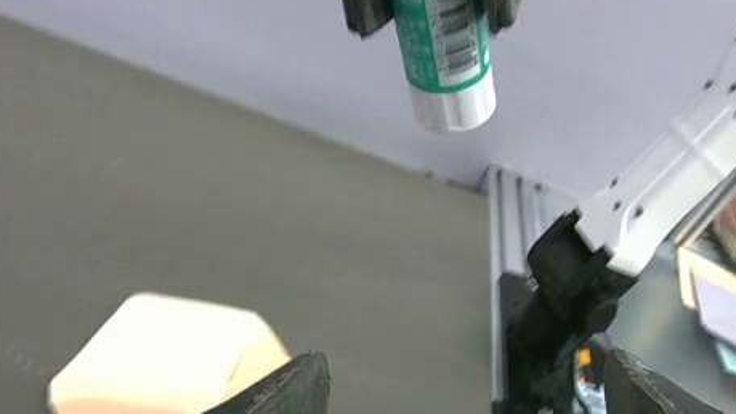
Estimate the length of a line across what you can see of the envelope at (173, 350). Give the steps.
True size ≈ 15.9 cm
Opposite edges: (52, 411), (253, 311)
Apparent size = √((253 − 52)² + (411 − 311)²) = 225 px
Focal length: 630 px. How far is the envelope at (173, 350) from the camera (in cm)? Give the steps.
Depth = focal length × true size / apparent size = 630 × 15.9 / 225 = 44.5 cm
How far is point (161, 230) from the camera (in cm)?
54.5
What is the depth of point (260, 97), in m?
0.781
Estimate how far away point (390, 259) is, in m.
0.644
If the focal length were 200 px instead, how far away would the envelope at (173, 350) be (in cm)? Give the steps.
Depth = focal length × true size / apparent size = 200 × 15.9 / 225 = 14.1 cm
